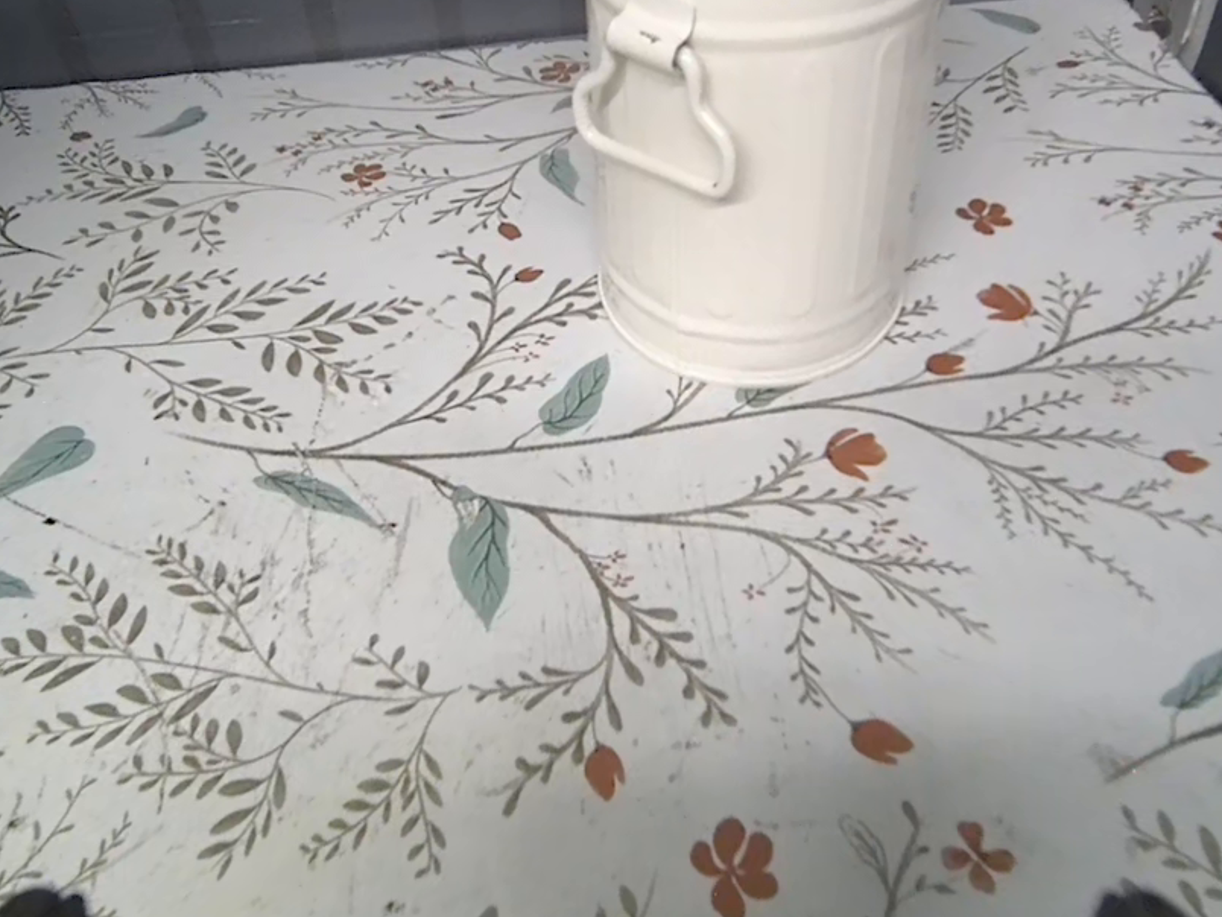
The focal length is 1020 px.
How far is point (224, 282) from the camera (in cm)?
33.2
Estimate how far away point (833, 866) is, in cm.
19.5
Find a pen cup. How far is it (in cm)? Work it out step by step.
Pixel: (757, 84)
Endpoints: (593, 53), (926, 116)
Size in the image = √((926 - 593)² + (116 - 53)²) = 339 px
True size ≈ 8.1 cm
Distance = focal length · true size / size in the image = 1020 · 8.1 / 339 = 24.4 cm
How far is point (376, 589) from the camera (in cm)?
24.6
